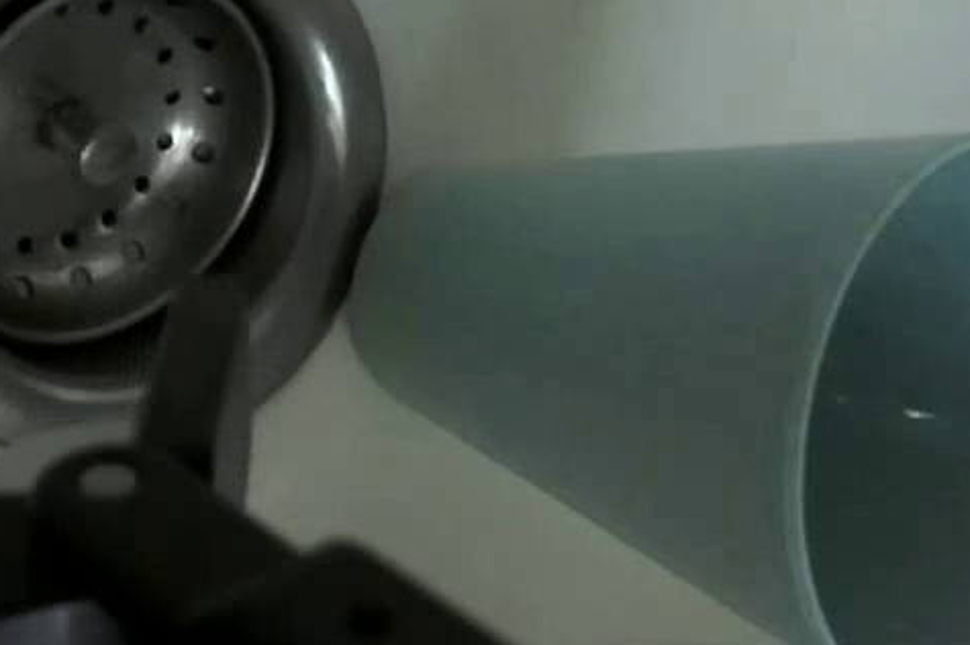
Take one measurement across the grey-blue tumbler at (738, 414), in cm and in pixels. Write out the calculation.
True size ≈ 7.1 cm
Edge pixels: (728, 150), (746, 617)
Size in the image = √((746 − 728)² + (617 − 150)²) = 467 px
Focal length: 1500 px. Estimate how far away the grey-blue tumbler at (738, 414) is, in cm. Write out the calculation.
Depth = focal length × true size ÷ size in the image = 1500 × 7.1 ÷ 467 = 22.8 cm
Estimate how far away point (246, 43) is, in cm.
30.0
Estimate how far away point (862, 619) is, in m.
0.239
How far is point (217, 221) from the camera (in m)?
0.310
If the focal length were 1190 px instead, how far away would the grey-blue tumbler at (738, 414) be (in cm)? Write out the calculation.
Depth = focal length × true size ÷ size in the image = 1190 × 7.1 ÷ 467 = 18.1 cm
